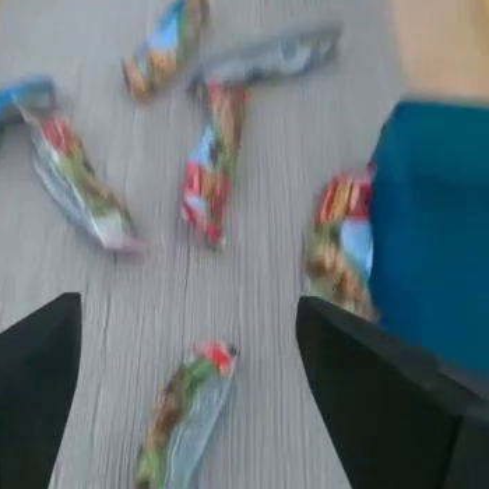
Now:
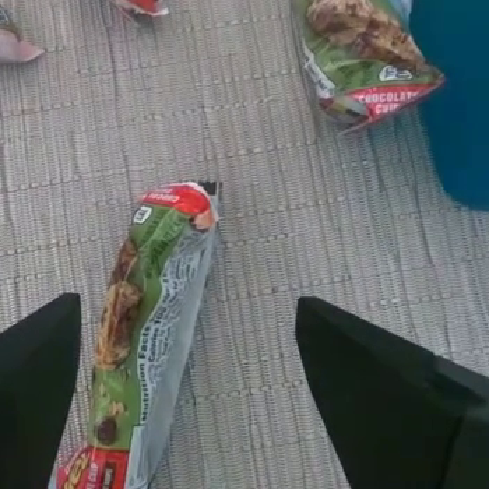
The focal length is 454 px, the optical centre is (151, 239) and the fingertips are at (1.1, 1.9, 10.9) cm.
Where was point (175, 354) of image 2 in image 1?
[191, 453]
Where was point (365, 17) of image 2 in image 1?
[339, 273]
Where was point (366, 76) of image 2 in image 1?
[339, 304]
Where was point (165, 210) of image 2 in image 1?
[203, 357]
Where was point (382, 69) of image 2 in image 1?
[346, 303]
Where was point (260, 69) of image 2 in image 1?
[276, 286]
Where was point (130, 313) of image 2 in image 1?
[171, 417]
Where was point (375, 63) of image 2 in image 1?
[342, 300]
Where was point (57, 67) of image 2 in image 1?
[155, 262]
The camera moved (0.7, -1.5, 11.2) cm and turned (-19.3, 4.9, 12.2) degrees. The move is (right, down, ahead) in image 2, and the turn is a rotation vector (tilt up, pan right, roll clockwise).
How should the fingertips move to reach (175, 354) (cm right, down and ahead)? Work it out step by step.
Match in image 1: (191, 453)
Lens distortion: small
Without the rotation = (191, 453) rotated by (19.3, -4.9, -12.2) degrees = (175, 279)
Disparity in y = 279 − 354 = -75 px
Pixels from centre = 279 − 239 = 40 px
Depth = (focal length × move down − pixels from centre × move ahead) / disparity = (454 × (-1.5) − 40 × 11.2) / (-75) = (-681 − 448) / (-75) = -1129 / (-75) = 15.1 cm
Right of the camera = (x − centre x) × depth / focal length = (175 − 151) × 15.1 / 454 = 0.8 cm
Down from the camera = (y − centre y) × depth / focal length = (354 − 239) × 15.1 / 454 = 3.8 cm
From the fingertips = (right, down, depth) − fingertips = (0.8, 3.8, 15.1) − (1.1, 1.9, 10.9) = (-0.3, 1.9, 4.2) cm
Is that point where the fingertips would close? no
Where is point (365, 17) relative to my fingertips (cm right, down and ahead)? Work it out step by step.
Match in image 1: (339, 273)
Lens distortion: small
Without the rotation = (339, 273) rotated by (19.3, -4.9, -12.2) degrees = (289, 82)
Disparity in x = 289 − 365 = -76 px
Pixels from centre = 289 − 151 = 138 px
Depth = (focal length × move right − pixels from centre × move ahead) / disparity = (454 × 0.7 − 138 × 11.2) / (-76) = (317.8 − 1545.6) / (-76) = -1227.8 / (-76) = 16.2 cm
Right of the camera = (x − centre x) × depth / focal length = (365 − 151) × 16.2 / 454 = 7.6 cm
Down from the camera = (y − centre y) × depth / focal length = (17 − 239) × 16.2 / 454 = -7.9 cm
From the fingertips = (right, down, depth) − fingertips = (7.6, -7.9, 16.2) − (1.1, 1.9, 10.9) = (6.5, -9.8, 5.3) cm
Is that point where the fingertips would close? no
